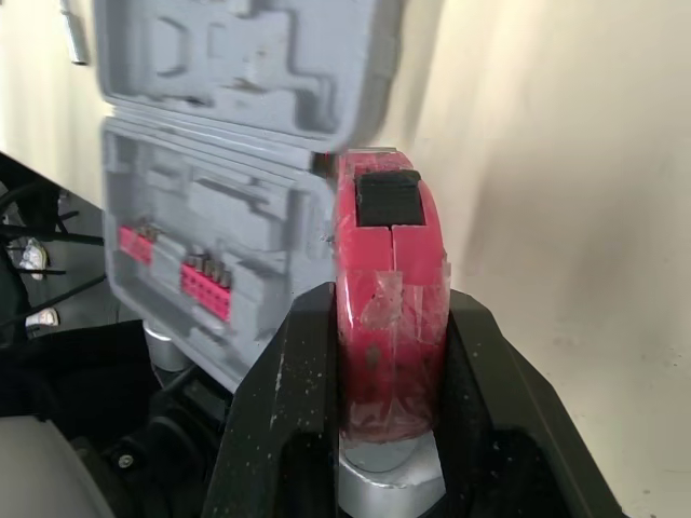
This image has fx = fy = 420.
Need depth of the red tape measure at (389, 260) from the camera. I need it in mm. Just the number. 68
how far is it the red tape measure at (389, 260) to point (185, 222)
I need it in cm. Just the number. 19.6
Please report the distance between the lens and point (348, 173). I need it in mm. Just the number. 84
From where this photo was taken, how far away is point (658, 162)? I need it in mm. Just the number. 103
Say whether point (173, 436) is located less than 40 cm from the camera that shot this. yes
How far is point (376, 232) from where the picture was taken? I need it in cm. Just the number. 7.0
